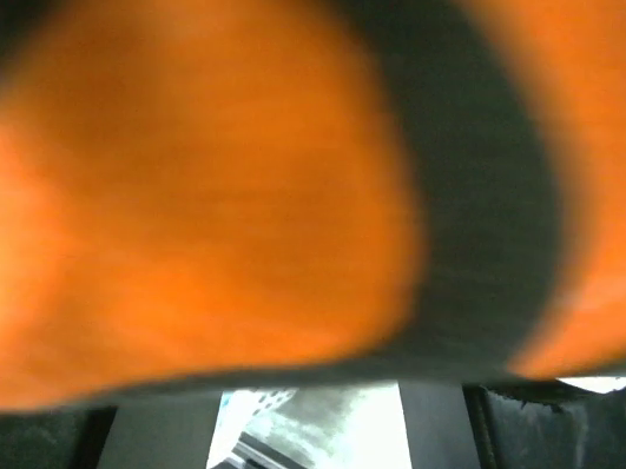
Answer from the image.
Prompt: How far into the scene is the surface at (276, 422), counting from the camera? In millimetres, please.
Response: 381 mm

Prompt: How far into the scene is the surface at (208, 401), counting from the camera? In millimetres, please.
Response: 118 mm

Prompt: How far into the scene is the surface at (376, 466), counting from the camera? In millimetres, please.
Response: 312 mm

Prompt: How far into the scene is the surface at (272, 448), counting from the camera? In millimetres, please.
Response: 382 mm

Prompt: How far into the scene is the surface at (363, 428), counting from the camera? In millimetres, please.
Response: 322 mm

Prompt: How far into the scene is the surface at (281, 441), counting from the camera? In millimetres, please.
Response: 376 mm

